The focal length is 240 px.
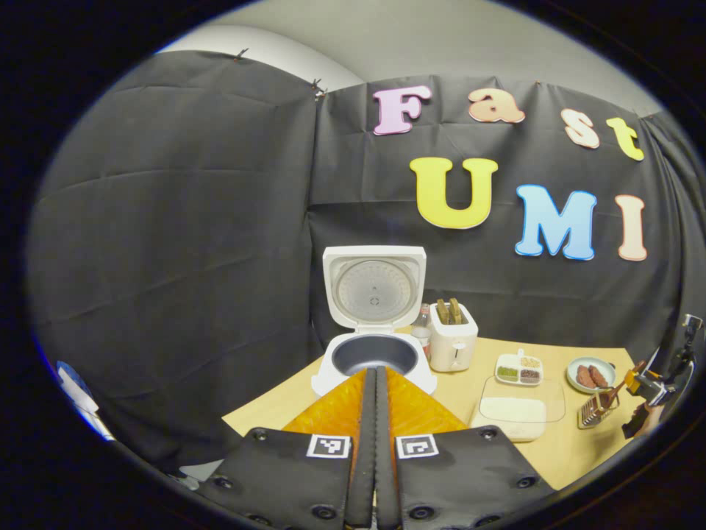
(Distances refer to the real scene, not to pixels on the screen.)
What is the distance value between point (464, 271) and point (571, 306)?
55.3cm

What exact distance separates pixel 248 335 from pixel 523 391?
1.080 metres

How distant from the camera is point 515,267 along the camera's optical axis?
793 millimetres

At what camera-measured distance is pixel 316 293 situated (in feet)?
4.046

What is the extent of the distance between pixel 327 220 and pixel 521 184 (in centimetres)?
92.3

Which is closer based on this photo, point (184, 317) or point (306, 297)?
point (184, 317)

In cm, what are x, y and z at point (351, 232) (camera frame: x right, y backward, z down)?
(-0.7, -111.9, -17.4)

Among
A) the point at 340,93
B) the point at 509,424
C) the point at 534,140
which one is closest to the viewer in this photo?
the point at 509,424

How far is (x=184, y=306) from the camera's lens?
0.688m

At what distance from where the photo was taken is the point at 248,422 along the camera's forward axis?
1.491ft

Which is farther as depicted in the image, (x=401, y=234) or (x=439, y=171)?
(x=401, y=234)

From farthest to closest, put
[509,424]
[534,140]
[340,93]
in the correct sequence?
[340,93]
[534,140]
[509,424]

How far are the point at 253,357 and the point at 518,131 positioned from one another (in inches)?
65.36

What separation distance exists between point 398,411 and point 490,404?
59.1 centimetres

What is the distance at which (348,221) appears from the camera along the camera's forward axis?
3.666ft

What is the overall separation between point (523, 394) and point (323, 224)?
1178mm

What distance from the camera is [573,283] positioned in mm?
651

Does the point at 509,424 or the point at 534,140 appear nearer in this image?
the point at 509,424

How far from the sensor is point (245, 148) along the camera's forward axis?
2.721ft

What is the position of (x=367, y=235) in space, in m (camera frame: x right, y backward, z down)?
(0.066, -1.086, -0.154)

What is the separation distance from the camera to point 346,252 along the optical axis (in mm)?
588

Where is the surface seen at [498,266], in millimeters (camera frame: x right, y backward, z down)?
(593, -832, 3)

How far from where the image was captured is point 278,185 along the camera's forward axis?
1.021 m
